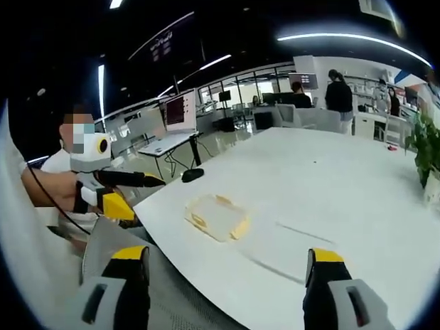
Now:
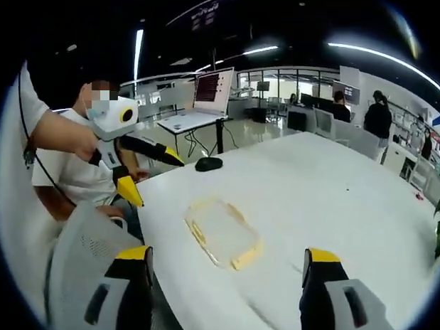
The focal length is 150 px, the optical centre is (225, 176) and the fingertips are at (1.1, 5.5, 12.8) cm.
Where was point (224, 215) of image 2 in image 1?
[215, 205]
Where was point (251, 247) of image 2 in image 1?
[242, 219]
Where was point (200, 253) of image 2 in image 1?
[204, 237]
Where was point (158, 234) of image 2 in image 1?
[166, 235]
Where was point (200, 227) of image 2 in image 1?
[200, 216]
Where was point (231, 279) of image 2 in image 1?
[233, 248]
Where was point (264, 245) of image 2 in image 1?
[253, 216]
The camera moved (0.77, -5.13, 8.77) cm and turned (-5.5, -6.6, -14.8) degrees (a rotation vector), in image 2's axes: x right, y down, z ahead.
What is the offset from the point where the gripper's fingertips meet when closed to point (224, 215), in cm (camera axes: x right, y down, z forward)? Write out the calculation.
Match in image 1: (215, 205)
Lens distortion: small
Without the rotation = (215, 205) rotated by (5.5, 6.6, 14.8) degrees = (227, 189)
Shift in y = 189 − 215 = -26 px
Pixels from centre = 189 − 176 = 13 px
Depth = (focal length × move down − pixels from centre × move ahead) / shift = (150 × (-5.13) − 13 × 8.77) / (-26) = (-769.5 − 114.01) / (-26) = -883.51 / (-26) = 34.0 cm
Right of the camera ≈ -0.1 cm
Down from the camera ≈ 9.2 cm
From the fingertips = (right, down, depth) − fingertips = (-0.1, 9.2, 34.0) − (1.1, 5.5, 12.8) = (-1.2, 3.7, 21.2) cm
Between the fingers? no
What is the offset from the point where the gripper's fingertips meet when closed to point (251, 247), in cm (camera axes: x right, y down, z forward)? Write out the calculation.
Match in image 1: (242, 219)
Lens distortion: too large to triangulate
Depth by eye ≈ 27.0 cm
Right of the camera ≈ 5.1 cm
Down from the camera ≈ 14.0 cm
From the fingertips = (right, down, depth) − fingertips = (5.1, 14.0, 27.0) − (1.1, 5.5, 12.8) = (4.0, 8.5, 14.2) cm
Between the fingers? no
